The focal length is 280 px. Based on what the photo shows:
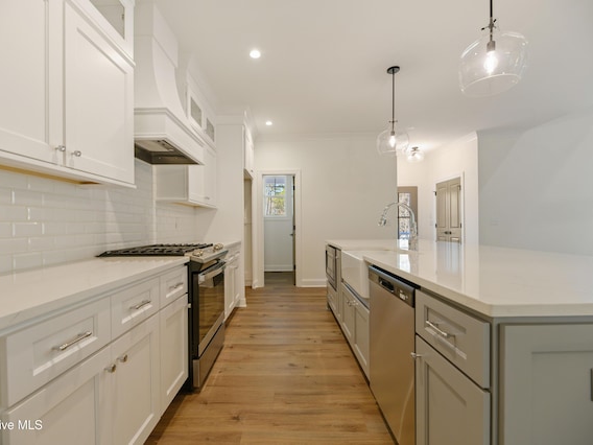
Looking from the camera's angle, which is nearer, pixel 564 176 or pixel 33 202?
pixel 33 202

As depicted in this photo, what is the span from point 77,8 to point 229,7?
3.94ft

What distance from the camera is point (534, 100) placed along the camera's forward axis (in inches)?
162

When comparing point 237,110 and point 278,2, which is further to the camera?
point 237,110

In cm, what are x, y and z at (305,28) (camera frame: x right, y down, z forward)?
(7, -163, 232)

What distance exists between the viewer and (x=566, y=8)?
90.0 inches

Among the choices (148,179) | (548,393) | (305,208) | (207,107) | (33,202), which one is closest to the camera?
(548,393)

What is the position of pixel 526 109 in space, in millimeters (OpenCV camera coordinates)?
(3518, -1739, 4415)

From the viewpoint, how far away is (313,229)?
5140 mm

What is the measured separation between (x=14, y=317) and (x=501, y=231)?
672 cm

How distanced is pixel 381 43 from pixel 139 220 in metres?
2.68

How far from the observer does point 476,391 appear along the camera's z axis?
0.79m

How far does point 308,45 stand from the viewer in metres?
2.54

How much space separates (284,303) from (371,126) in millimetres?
3321

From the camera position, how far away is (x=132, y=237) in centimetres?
215

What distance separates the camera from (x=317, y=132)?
5007mm

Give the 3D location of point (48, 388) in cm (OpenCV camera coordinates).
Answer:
(-70, 46, 74)

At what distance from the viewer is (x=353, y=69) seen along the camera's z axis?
9.82ft

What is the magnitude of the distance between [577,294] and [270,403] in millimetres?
1640

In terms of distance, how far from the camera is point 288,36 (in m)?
2.40

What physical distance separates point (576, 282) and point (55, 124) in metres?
2.00

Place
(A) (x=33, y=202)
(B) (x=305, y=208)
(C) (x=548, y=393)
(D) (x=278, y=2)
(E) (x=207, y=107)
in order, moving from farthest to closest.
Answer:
(B) (x=305, y=208) > (E) (x=207, y=107) > (D) (x=278, y=2) > (A) (x=33, y=202) > (C) (x=548, y=393)

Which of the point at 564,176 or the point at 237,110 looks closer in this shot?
the point at 237,110
